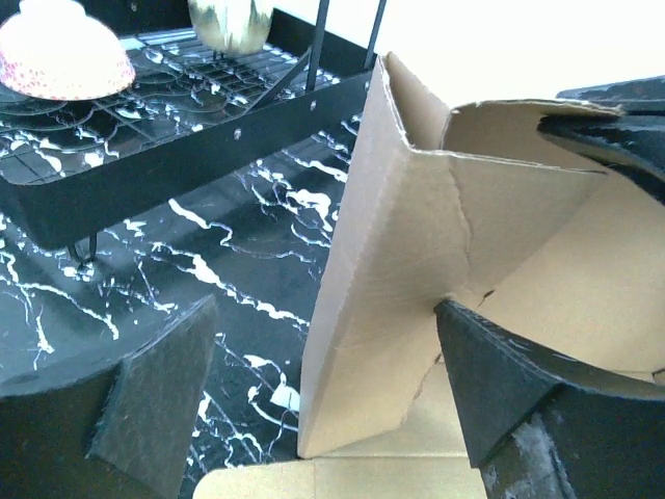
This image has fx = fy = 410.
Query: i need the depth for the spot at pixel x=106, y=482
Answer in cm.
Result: 7.8 cm.
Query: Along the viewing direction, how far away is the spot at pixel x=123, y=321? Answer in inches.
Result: 9.7 in.
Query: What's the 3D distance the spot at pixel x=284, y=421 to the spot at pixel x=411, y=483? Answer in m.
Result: 0.075 m.
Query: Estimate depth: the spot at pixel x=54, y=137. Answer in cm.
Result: 36.0 cm.
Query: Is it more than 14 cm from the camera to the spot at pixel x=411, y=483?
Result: Yes.
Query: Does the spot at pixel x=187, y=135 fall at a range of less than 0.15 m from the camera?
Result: No.
